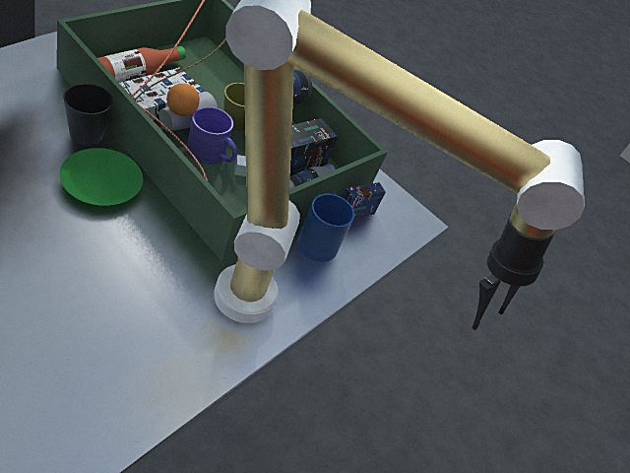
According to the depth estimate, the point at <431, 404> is 2.09m from the camera.
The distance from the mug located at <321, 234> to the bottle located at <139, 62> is 0.58m.
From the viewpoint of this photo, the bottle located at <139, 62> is 1.51m away.
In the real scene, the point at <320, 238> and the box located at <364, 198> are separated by 0.16m, point to point.
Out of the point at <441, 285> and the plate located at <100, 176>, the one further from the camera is the point at <441, 285>.
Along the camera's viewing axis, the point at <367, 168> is 1.43m out.
